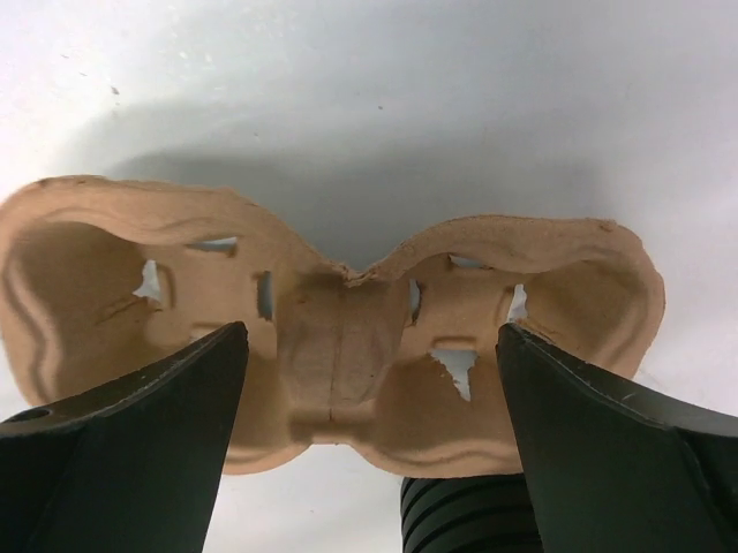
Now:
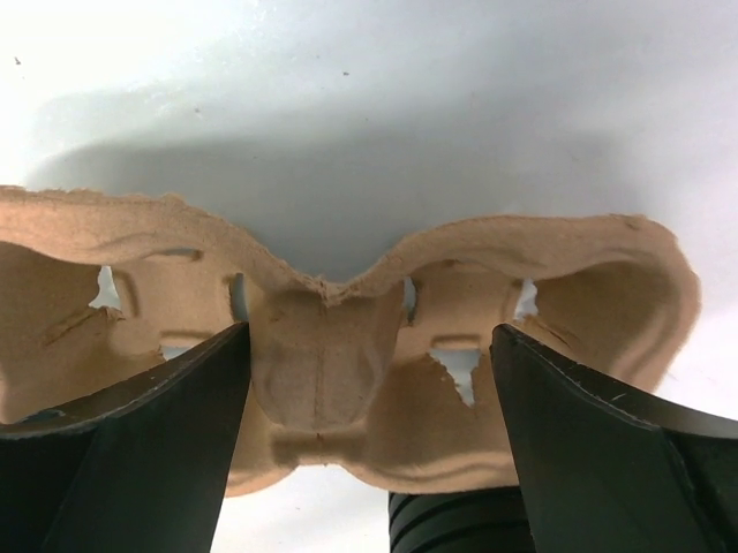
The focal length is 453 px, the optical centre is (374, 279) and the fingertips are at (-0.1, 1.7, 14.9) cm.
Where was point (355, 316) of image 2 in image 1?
[370, 300]
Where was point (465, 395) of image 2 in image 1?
[462, 391]
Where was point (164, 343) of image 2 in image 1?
[194, 334]
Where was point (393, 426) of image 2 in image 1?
[398, 416]
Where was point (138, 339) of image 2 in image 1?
[171, 329]
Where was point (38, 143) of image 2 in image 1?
[105, 149]
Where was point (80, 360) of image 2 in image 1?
[120, 342]
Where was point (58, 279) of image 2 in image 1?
[113, 266]
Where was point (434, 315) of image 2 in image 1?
[435, 316]
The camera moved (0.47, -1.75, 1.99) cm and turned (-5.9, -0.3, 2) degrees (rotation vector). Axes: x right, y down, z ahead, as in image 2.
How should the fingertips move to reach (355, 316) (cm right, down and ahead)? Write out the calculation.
Match in image 1: (370, 300)
Lens distortion: small
Corrected for the turn = (370, 300) rotated by (5.9, 0.3, -2) degrees = (372, 253)
Parallax in y = 253 - 316 = -63 px
Pixels from centre = 253 - 279 = -26 px
Depth = (focal length · move down - pixels from centre · move ahead) / parallax = (453 · (-1.75) - (-26) · 1.99) / (-63) = (-792.75 - (-51.74)) / (-63) = -741.01 / (-63) = 11.8 cm
Right of the camera = (x - centre x) · depth / focal length = (355 - 374) · 11.8 / 453 = -0.5 cm
Down from the camera = (y - centre y) · depth / focal length = (316 - 279) · 11.8 / 453 = 1.0 cm
From the fingertips = (right, down, depth) - fingertips = (-0.5, 1.0, 11.8) - (-0.1, 1.7, 14.9) = (-0.4, -0.7, -3.1) cm
Is that point where the fingertips would close? no
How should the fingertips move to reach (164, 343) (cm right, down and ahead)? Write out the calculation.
Match in image 1: (194, 334)
Lens distortion: small
Corrected for the turn = (194, 334) rotated by (5.9, 0.3, -2) degrees = (199, 293)
Parallax in y = 293 - 343 = -50 px
Pixels from centre = 293 - 279 = 14 px
Depth = (focal length · move down - pixels from centre · move ahead) / parallax = (453 · (-1.75) - 14 · 1.99) / (-50) = (-792.75 - 27.86) / (-50) = -820.61 / (-50) = 16.4 cm
Right of the camera = (x - centre x) · depth / focal length = (164 - 374) · 16.4 / 453 = -7.6 cm
Down from the camera = (y - centre y) · depth / focal length = (343 - 279) · 16.4 / 453 = 2.3 cm
From the fingertips = (right, down, depth) - fingertips = (-7.6, 2.3, 16.4) - (-0.1, 1.7, 14.9) = (-7.5, 0.6, 1.5) cm
Is that point where the fingertips would close? no
